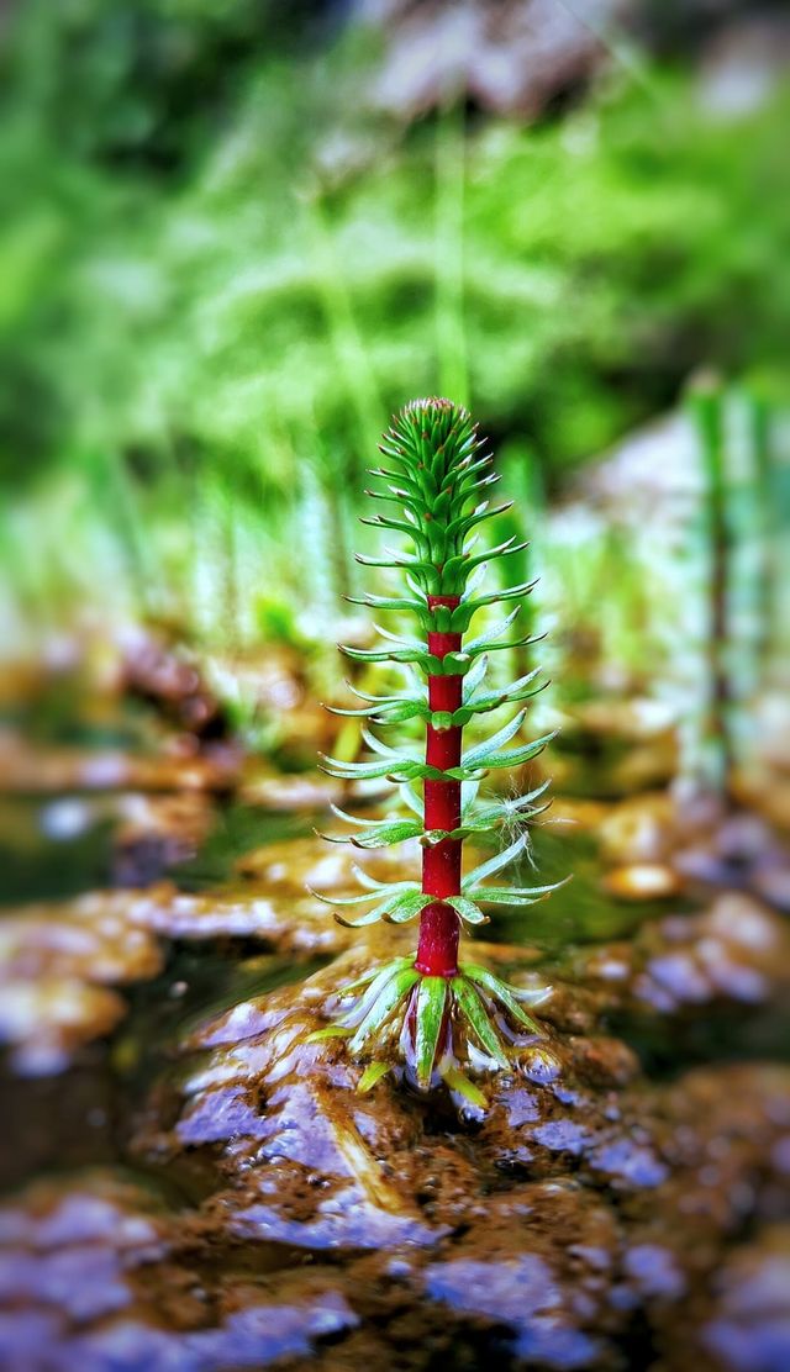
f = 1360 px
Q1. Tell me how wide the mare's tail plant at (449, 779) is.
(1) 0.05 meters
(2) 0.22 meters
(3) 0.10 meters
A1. 1

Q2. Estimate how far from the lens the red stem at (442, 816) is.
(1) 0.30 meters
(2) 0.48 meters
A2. 1

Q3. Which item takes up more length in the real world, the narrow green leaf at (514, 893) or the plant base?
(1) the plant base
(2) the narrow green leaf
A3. 1

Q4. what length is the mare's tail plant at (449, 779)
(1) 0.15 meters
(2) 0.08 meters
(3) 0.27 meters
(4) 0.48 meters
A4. 1

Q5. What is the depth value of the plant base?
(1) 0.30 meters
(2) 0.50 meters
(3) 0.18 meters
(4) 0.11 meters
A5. 1

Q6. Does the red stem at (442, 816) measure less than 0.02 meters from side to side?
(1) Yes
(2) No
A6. 1

